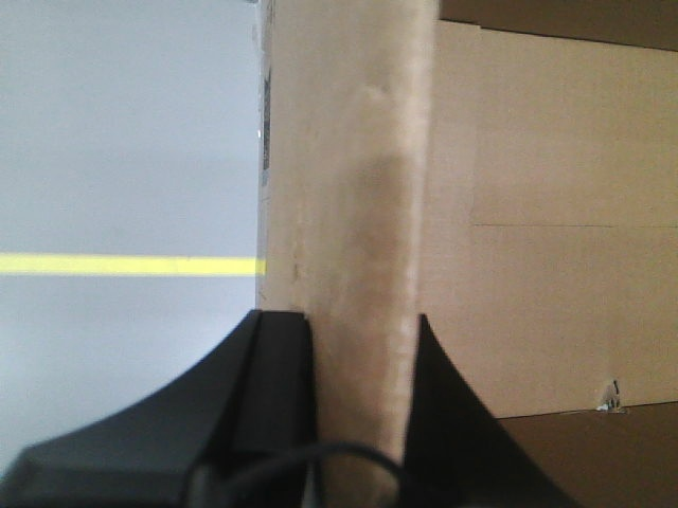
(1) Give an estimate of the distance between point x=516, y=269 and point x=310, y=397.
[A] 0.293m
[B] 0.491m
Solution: A
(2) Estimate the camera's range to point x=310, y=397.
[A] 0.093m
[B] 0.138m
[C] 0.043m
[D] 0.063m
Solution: A
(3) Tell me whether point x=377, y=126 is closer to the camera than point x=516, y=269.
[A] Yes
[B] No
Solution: A
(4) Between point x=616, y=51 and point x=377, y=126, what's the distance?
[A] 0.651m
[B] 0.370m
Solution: B
